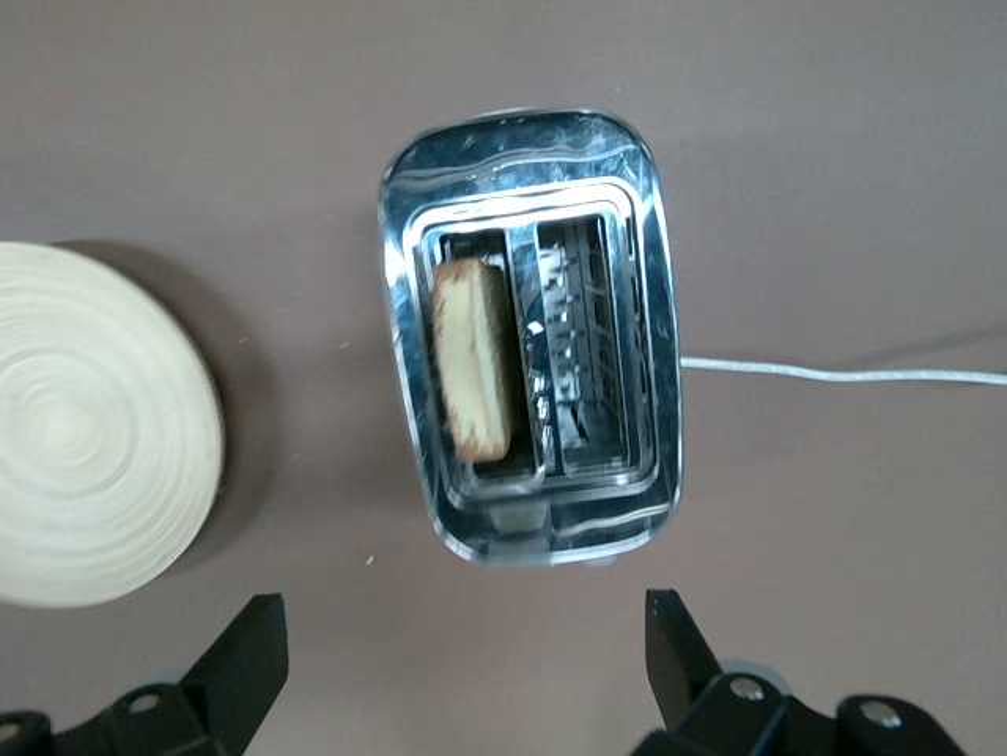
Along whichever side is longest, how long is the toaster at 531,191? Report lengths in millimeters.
248
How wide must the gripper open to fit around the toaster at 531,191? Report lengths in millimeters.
155
